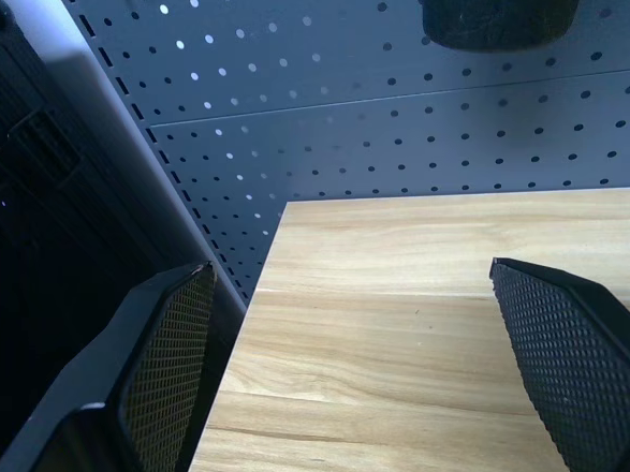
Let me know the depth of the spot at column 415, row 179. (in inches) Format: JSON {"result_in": 15.0}
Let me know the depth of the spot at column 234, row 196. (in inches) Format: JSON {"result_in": 18.1}
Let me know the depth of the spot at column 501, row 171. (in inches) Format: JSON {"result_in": 14.0}
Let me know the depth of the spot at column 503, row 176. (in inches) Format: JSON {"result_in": 14.1}
